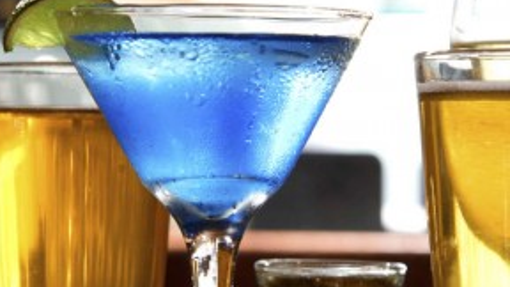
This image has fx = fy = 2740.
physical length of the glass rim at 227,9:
0.09 metres.
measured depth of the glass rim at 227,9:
0.84 metres.
